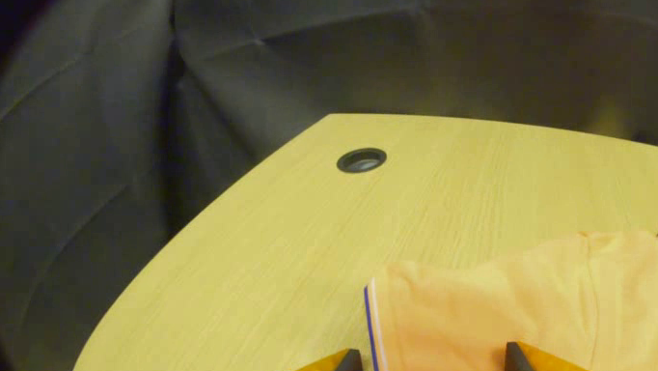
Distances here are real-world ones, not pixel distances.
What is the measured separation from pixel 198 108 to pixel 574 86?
784 millimetres

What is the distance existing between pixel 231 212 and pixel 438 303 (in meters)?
0.238

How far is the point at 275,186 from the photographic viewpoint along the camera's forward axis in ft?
1.115

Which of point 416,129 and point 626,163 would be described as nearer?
point 626,163

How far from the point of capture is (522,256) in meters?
0.162

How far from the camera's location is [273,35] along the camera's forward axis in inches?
20.26

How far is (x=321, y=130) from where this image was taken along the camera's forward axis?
18.10 inches

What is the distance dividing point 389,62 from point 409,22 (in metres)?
0.076

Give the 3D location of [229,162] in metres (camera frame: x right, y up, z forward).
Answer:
(-0.266, 0.070, 0.784)

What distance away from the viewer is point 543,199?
20.9 centimetres

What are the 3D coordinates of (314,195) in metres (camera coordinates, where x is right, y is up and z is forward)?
(-0.015, -0.011, 0.303)

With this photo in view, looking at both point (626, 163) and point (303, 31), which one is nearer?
point (626, 163)

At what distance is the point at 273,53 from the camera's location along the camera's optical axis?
53.8 centimetres

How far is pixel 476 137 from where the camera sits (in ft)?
1.106

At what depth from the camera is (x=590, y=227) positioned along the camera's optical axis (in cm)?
16.5

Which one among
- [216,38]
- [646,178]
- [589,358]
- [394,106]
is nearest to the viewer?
[589,358]

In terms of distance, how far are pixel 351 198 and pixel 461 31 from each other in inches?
11.40

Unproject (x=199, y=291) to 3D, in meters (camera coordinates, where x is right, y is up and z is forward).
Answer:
(-0.116, -0.093, 0.233)

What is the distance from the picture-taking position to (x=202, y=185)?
81.2 cm

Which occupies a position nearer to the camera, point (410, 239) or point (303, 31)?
point (410, 239)

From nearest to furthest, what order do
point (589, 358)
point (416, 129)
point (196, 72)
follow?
point (589, 358) → point (416, 129) → point (196, 72)

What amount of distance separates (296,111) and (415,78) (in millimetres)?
249

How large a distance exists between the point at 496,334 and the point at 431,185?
0.555 feet
